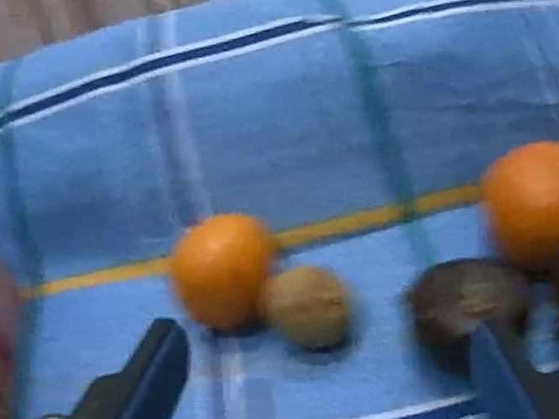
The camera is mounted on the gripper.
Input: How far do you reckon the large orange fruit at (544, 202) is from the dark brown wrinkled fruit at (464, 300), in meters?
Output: About 0.043 meters apart.
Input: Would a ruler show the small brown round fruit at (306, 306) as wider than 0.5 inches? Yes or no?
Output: yes
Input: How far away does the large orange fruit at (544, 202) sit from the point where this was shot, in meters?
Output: 0.151 meters from the camera.
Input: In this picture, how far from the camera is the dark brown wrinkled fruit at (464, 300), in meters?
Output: 0.136 meters or so.
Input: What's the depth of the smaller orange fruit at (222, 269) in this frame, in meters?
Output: It's roughly 0.153 meters from the lens.
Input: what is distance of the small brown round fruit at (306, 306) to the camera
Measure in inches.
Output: It's roughly 5.8 inches from the lens.
